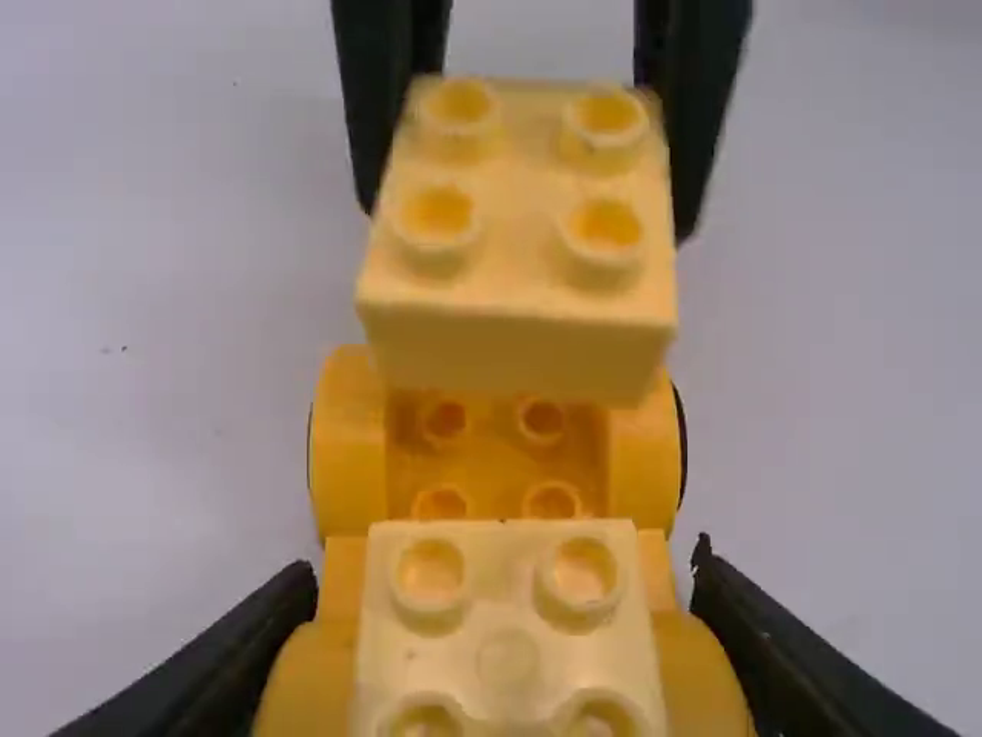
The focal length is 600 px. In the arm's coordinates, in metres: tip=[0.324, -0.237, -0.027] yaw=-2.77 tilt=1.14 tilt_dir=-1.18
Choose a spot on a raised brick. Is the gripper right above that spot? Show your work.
Raised brick: pixel (519, 341)
Where the gripper would land: (507, 591)
Gap right in the image ≈ 0.002 m
Gap up in the image ≈ 0.011 m
Image right, in the arm's axes = (cos(yaw), sin(yaw)) = (cos(-2.77), sin(-2.77)) = (-0.932, -0.363)
Image up, in the arm's axes = (-sin(yaw), cos(yaw)) = (0.363, -0.932)
Move = gap right * image right + gap up * image up = 0.002 * (-0.932, -0.363) + 0.011 * (0.363, -0.932) = (0.002, -0.011) m
Target = tip + move = (0.324, -0.237) + (0.002, -0.011) = (0.326, -0.248) m
Length of the move = sqrt(0.002^2 + (-0.011)^2) = 0.011 m
Lined up (within 0.02 m)? 0.011 < 0.02, so yes
